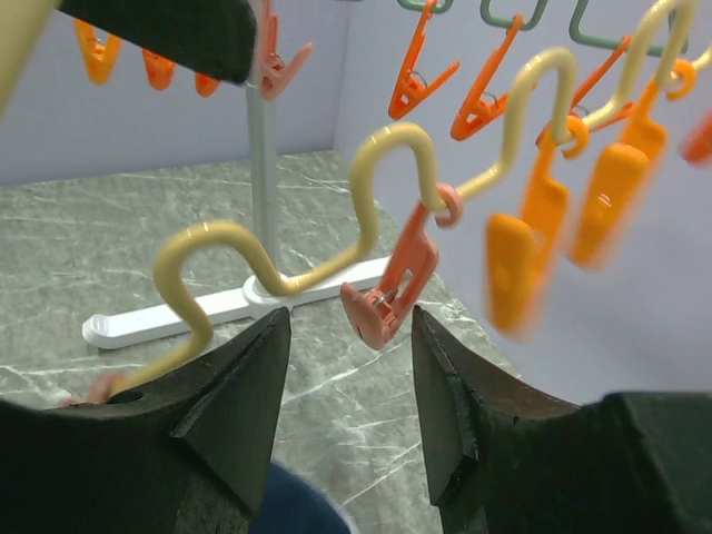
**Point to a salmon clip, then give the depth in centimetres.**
column 389, row 294, 15 centimeters

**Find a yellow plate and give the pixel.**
This photo doesn't show any yellow plate.

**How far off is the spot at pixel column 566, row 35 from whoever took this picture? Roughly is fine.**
about 38 centimeters

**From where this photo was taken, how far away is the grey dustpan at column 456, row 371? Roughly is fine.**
I can't answer that: there isn't a grey dustpan in the photo.

